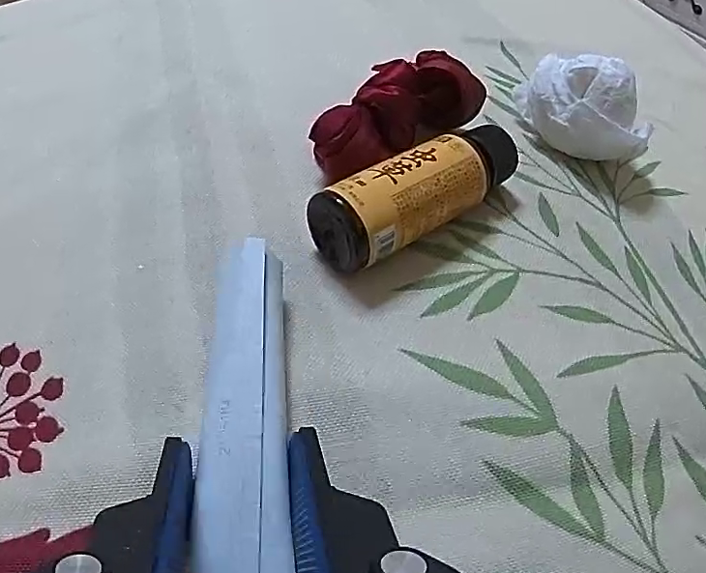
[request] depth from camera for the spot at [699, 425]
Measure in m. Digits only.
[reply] 0.139
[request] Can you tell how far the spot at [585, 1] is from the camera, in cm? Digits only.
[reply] 32.4
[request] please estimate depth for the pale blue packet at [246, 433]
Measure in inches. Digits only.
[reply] 4.7
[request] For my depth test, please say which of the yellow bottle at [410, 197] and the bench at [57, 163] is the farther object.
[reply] bench
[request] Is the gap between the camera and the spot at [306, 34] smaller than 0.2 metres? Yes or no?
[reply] No.
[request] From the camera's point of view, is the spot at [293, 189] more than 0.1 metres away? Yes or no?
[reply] Yes.
